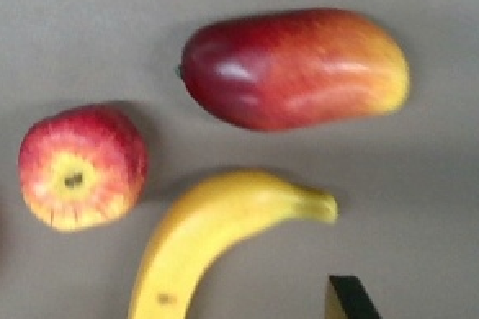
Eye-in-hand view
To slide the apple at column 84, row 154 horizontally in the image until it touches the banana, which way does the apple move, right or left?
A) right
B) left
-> A
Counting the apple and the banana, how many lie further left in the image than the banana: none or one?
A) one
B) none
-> A
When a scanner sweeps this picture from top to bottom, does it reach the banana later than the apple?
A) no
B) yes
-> B
